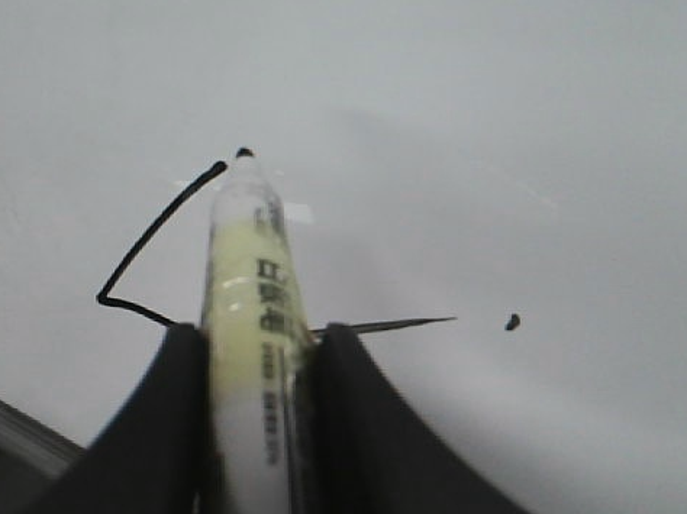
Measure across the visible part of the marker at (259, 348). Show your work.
Physical size ~ 1.5 cm
Opposite edges: (210, 348), (312, 348)
Apparent size = 312 - 210 = 102 px
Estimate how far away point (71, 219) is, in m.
0.29
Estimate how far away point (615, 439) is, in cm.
18.1
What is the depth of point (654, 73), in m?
0.17
